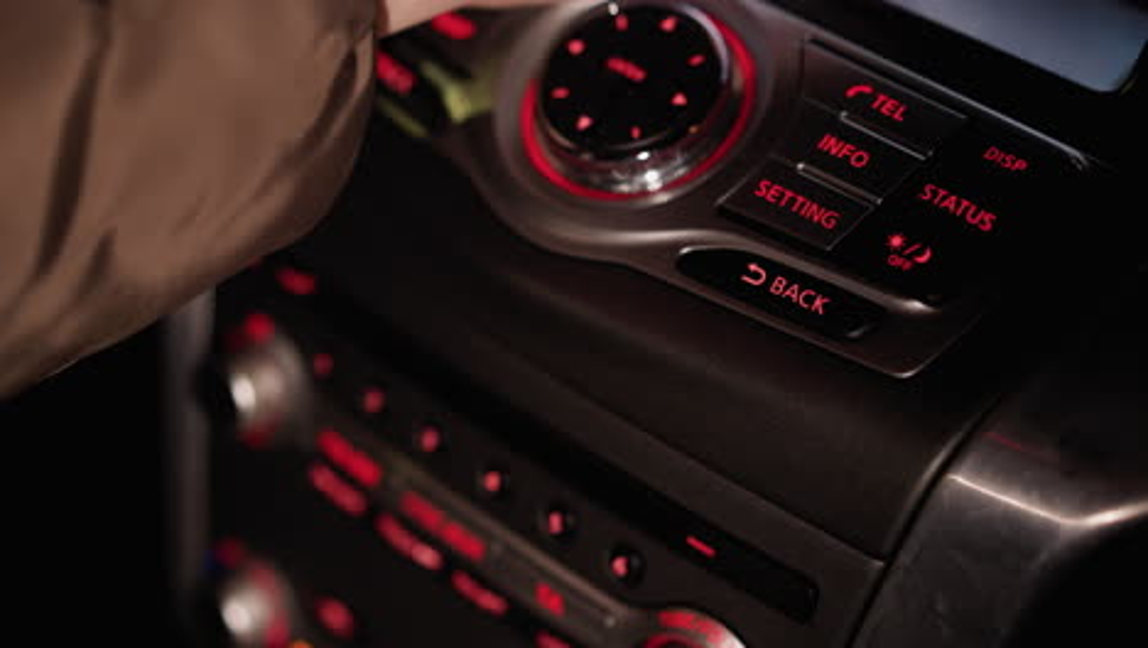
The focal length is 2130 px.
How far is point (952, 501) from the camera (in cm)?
38.7
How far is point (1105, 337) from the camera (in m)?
0.404
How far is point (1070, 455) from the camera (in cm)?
38.6
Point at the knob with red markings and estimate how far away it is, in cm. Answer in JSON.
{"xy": [258, 384], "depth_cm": 48.6}
